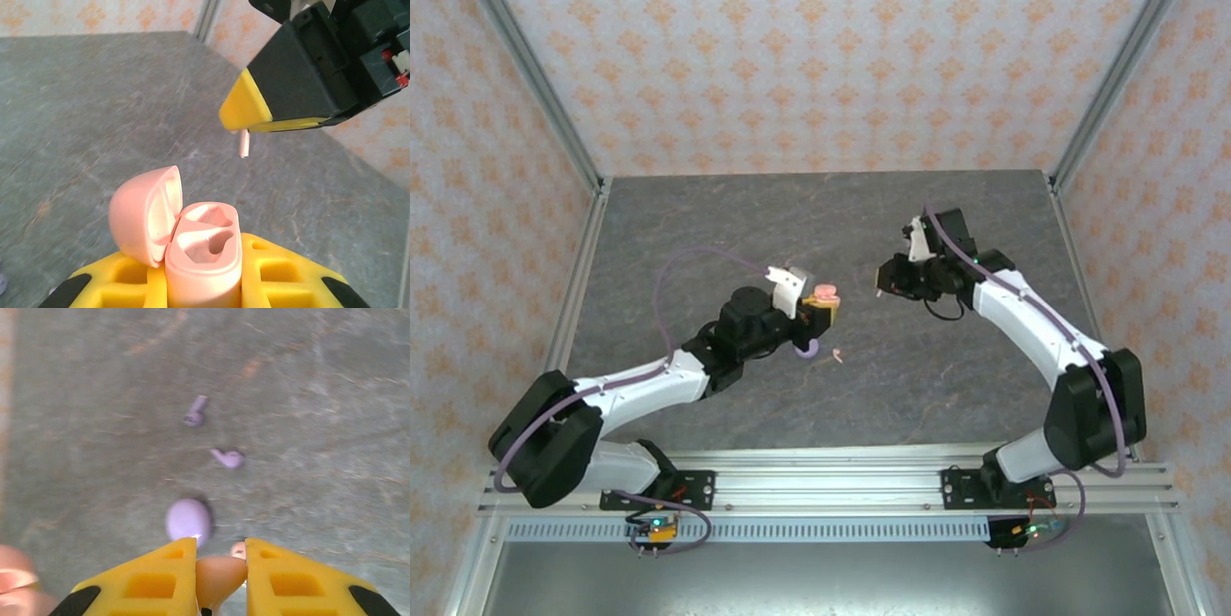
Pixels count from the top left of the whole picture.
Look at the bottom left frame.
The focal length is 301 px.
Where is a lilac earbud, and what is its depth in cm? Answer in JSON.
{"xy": [196, 411], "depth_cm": 30.2}
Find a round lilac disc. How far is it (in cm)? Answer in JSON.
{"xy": [188, 519], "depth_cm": 28.7}
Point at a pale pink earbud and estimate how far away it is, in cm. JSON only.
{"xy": [219, 579], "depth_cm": 8.8}
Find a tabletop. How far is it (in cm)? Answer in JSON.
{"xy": [343, 373], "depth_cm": 22.8}
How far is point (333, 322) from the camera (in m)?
0.233
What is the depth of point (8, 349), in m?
0.644
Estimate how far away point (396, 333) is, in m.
0.208
